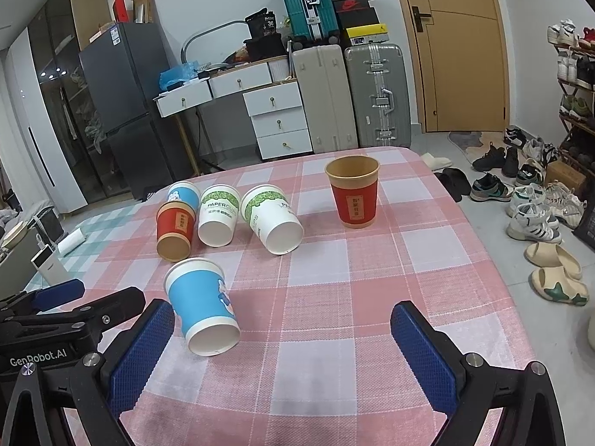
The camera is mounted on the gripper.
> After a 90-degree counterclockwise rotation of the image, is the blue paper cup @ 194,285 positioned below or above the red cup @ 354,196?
below
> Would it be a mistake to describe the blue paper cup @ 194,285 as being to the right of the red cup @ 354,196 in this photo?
yes
